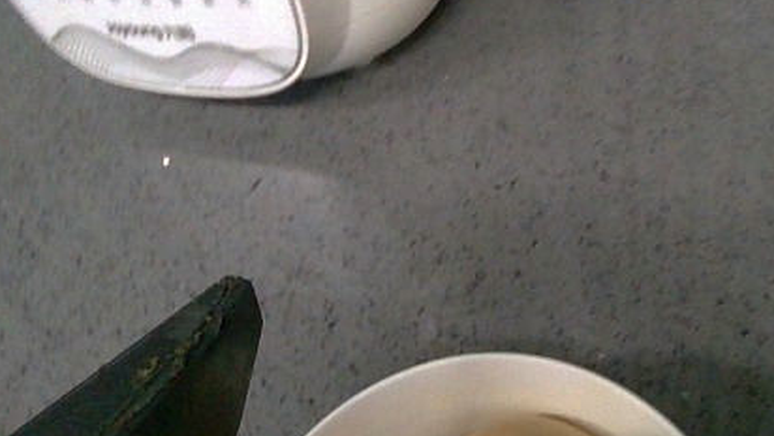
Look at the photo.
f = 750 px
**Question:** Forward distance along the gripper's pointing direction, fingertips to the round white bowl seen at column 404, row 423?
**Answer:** 50 millimeters

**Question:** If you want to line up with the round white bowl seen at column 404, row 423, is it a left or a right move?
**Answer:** left

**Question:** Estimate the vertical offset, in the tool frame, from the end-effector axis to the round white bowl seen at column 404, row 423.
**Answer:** 88 millimeters down

